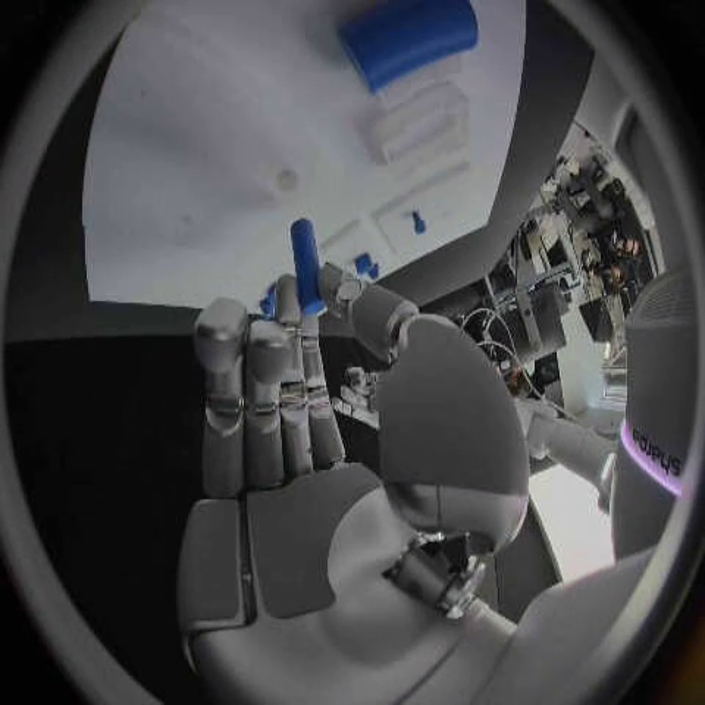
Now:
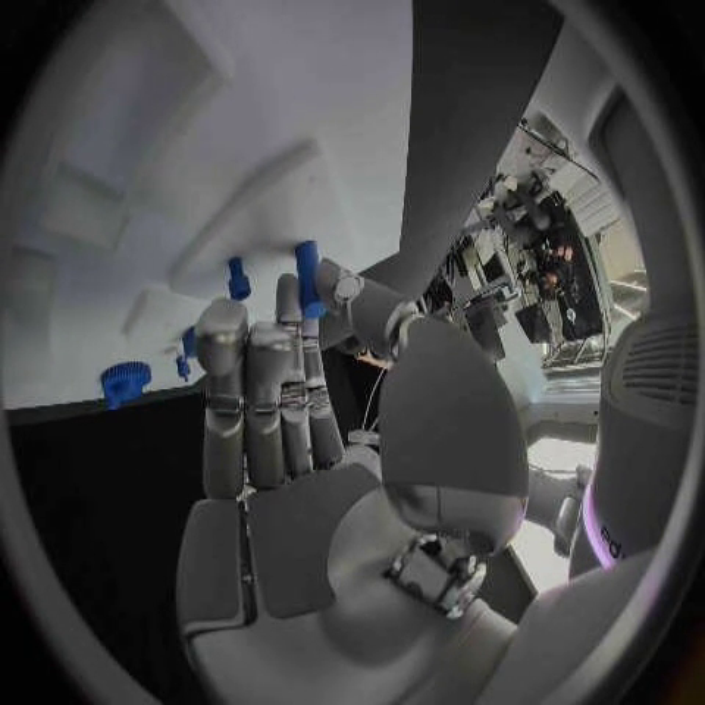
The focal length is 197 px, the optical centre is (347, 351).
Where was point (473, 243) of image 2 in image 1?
[537, 227]
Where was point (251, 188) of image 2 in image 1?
[439, 179]
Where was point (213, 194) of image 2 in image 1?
[424, 177]
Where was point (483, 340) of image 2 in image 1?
[543, 326]
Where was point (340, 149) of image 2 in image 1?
[476, 168]
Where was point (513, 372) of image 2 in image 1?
[570, 367]
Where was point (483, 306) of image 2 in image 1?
[547, 291]
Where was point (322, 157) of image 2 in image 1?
[469, 171]
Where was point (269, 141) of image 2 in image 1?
[454, 161]
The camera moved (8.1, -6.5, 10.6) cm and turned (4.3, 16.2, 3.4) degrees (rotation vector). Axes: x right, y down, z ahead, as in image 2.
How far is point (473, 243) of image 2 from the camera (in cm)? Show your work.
Match in image 1: (537, 227)
Lens distortion: too large to triangulate
Depth ~ 101.0 cm
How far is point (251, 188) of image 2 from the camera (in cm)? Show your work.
Match in image 1: (439, 179)
Lens distortion: too large to triangulate
Depth ~ 7.5 cm
